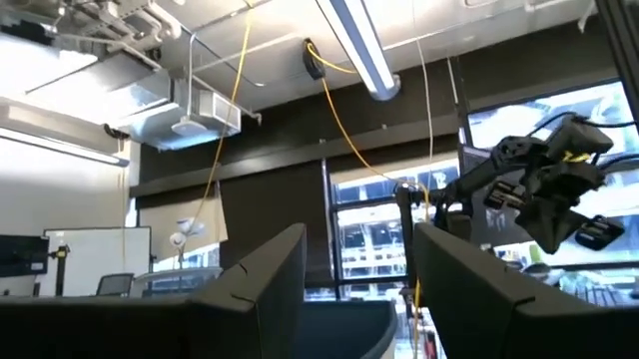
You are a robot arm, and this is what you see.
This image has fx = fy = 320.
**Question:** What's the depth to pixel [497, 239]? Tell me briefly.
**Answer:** Approximately 113.5 centimeters.

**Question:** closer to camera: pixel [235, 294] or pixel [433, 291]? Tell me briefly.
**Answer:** pixel [235, 294]

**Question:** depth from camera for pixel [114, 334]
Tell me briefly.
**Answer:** It's roughly 3.7 centimeters from the lens.

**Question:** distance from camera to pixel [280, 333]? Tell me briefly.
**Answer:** Estimated at 7.4 centimeters.

